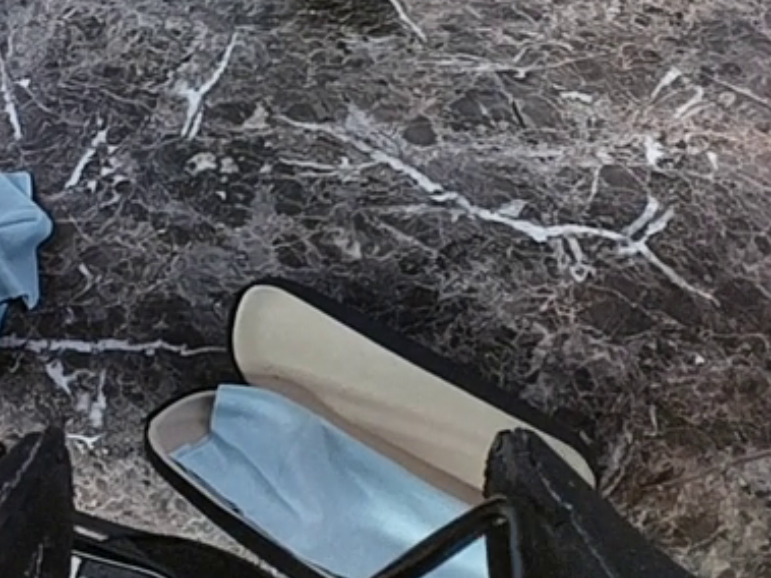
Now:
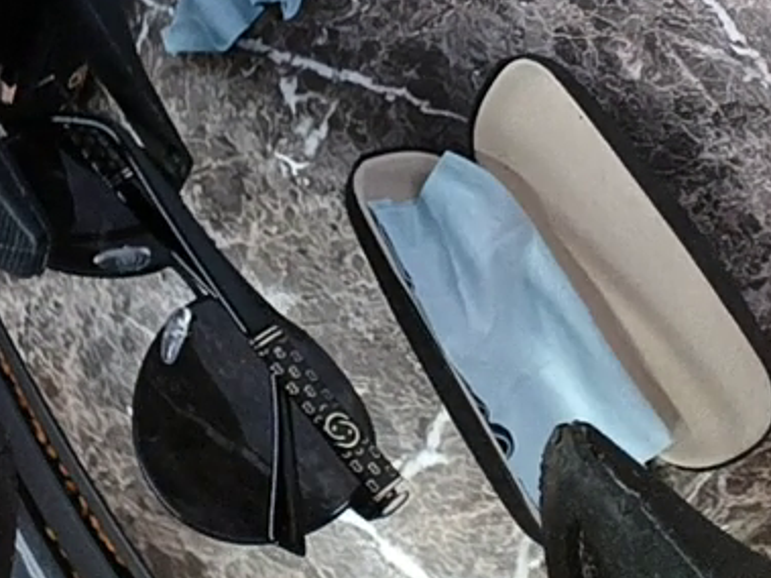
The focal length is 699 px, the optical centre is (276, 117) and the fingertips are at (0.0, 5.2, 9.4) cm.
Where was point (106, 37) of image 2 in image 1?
out of view
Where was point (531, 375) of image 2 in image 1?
[375, 537]
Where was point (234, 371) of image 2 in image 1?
out of view
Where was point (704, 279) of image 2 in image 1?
[481, 401]
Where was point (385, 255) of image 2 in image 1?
[204, 494]
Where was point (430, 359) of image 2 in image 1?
[282, 562]
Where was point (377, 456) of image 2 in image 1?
out of view
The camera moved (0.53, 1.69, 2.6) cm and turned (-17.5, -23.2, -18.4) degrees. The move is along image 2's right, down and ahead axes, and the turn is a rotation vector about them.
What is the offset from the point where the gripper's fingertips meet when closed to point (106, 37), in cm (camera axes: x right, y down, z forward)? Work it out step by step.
In image 1: out of view, so can't triangulate
Depth ≈ 19.8 cm
Right of the camera = (x - centre x) × depth / focal length = (106 - 276) × 19.8 / 699 = -4.8 cm
Down from the camera = (y - centre y) × depth / focal length = (37 - 117) × 19.8 / 699 = -2.3 cm
From the fingertips = (right, down, depth) - fingertips = (-4.8, -2.3, 19.8) - (0.0, 5.2, 9.4) = (-4.8, -7.5, 10.4) cm
Between the fingers? no
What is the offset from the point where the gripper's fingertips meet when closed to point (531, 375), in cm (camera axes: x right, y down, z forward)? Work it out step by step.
In image 1: (375, 537)
Lens distortion: too large to triangulate
Depth ≈ 21.6 cm
Right of the camera ≈ 8.7 cm
Down from the camera ≈ 8.8 cm
From the fingertips = (right, down, depth) - fingertips = (8.7, 8.8, 21.6) - (0.0, 5.2, 9.4) = (8.7, 3.6, 12.2) cm
Between the fingers? no
